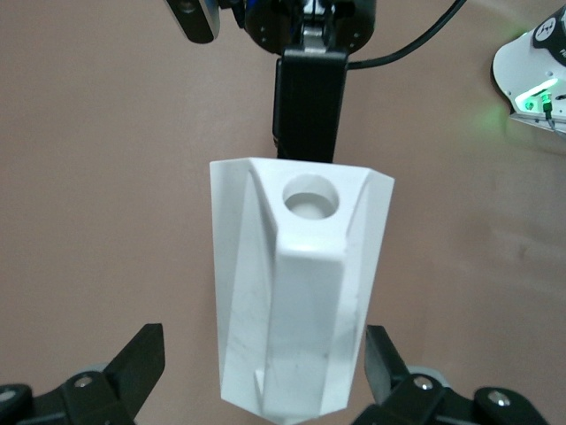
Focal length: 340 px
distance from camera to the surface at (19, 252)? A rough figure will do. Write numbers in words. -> Fifty-one centimetres
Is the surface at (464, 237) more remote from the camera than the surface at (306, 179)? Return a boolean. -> True
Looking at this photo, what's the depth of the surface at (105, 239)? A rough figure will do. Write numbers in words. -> Fifty-three centimetres
